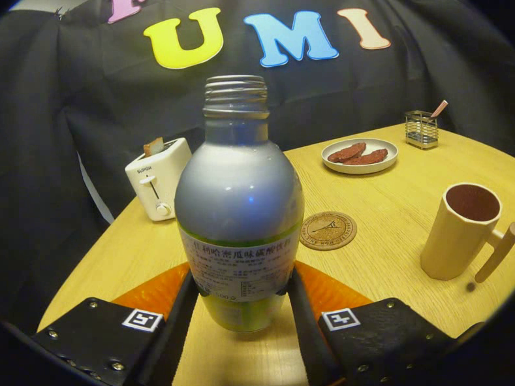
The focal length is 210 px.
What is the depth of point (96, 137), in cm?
71.4
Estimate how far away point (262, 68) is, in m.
0.681
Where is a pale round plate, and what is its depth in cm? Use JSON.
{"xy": [376, 144], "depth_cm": 52.2}
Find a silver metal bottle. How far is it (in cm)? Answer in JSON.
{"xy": [239, 204], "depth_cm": 7.8}
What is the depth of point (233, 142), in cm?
8.4
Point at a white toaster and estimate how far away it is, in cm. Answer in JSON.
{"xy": [155, 170], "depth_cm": 39.0}
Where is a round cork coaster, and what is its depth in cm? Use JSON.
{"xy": [329, 227], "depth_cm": 30.3}
